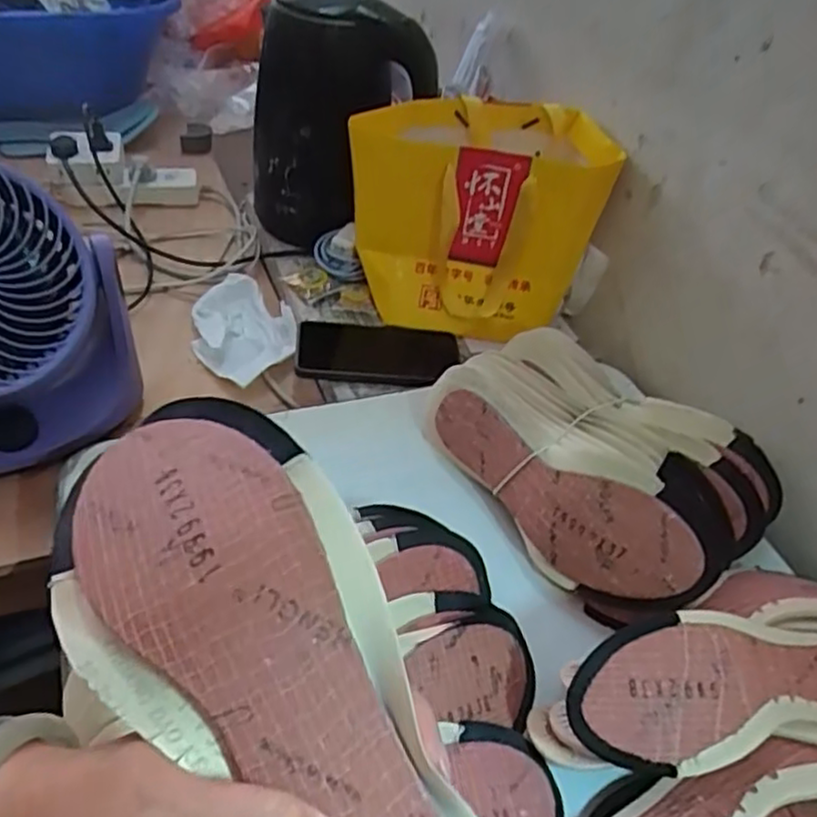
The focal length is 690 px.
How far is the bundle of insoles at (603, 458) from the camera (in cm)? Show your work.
Opposite edges: (485, 351), (706, 592)
True size ≈ 25.4 cm
Apparent size = √((706 - 485)² + (592 - 351)²) = 327 px
Distance from the camera = focal length × true size / apparent size = 690 × 25.4 / 327 = 53.6 cm
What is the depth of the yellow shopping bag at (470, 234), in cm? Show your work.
Opposite edges: (351, 159), (625, 159)
True size ≈ 28.1 cm
Apparent size = 625 - 351 = 274 px
Distance from the camera = focal length × true size / apparent size = 690 × 28.1 / 274 = 70.8 cm
